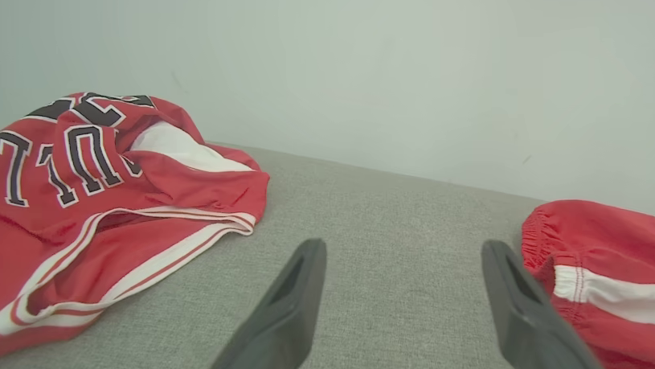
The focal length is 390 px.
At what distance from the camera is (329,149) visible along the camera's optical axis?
67.7 centimetres

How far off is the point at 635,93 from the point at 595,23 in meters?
0.130

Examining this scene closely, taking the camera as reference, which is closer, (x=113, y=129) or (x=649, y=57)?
(x=113, y=129)

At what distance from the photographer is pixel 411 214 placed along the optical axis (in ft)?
1.209

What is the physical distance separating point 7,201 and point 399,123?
49.5 centimetres

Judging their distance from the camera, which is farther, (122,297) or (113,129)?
(113,129)

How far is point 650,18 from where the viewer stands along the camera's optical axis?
524 mm

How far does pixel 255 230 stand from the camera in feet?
1.057

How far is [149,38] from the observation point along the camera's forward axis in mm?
656

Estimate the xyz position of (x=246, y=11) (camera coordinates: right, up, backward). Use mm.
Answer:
(-114, 247, -619)

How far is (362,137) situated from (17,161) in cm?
45.1

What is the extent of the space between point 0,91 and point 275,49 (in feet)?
1.566

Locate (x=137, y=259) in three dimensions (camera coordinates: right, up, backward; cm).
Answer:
(-12.9, -5.2, -27.9)

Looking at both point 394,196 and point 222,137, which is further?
point 222,137

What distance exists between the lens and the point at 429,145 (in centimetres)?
64.8

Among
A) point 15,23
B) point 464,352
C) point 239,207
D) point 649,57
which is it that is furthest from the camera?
point 15,23

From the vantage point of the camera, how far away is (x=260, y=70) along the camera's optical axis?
64.7cm

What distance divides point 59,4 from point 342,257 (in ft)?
2.068

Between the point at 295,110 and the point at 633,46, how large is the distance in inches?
20.75

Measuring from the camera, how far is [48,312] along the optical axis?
0.684ft

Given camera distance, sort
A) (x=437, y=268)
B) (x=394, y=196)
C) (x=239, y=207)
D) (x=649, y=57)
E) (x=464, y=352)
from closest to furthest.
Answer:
(x=464, y=352) → (x=437, y=268) → (x=239, y=207) → (x=394, y=196) → (x=649, y=57)

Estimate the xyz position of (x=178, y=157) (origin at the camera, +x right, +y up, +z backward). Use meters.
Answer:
(-0.126, 0.022, -0.362)

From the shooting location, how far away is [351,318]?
24.2 centimetres
